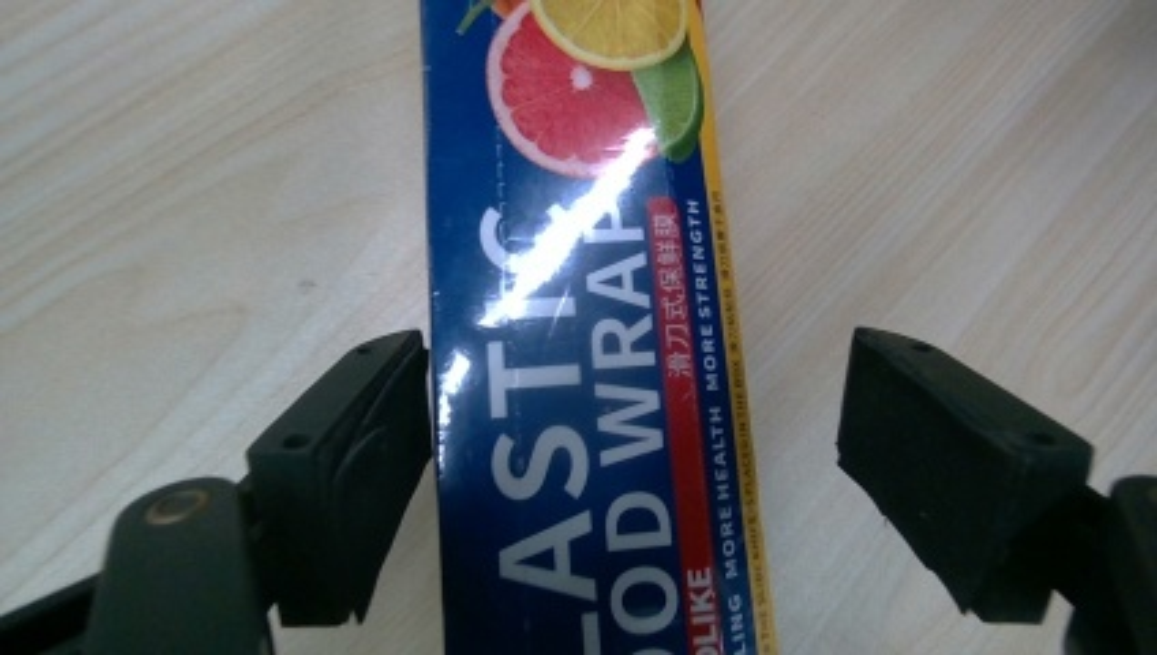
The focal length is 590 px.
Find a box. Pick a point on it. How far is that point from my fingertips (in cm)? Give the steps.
Where the fingertips would meet: pixel (629, 367), depth ≈ 11.4 cm
Box: pixel (596, 462), depth ≈ 8.9 cm
Ahead = object depth − fingertip depth = 8.9 − 11.4 = -2.5 cm
Right of the fingertips ≈ -0.7 cm
Down from the fingertips ≈ 1.3 cm
Distance = √(ahead² + right² + down²) = √((-2.5)² + (-0.7)² + 1.3²) = 2.9 cm
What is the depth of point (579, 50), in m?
0.10
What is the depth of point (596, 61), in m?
0.10
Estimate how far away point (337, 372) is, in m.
0.08
